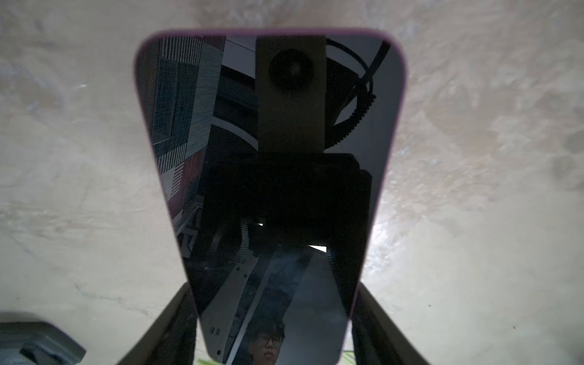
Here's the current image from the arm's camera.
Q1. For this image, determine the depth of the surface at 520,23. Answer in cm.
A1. 7.1 cm

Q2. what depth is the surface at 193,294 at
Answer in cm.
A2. 8.5 cm

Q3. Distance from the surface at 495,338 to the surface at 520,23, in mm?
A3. 224 mm

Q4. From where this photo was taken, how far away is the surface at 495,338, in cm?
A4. 17.0 cm

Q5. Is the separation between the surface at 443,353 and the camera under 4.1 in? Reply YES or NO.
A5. NO

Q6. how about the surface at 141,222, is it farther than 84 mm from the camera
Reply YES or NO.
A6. YES

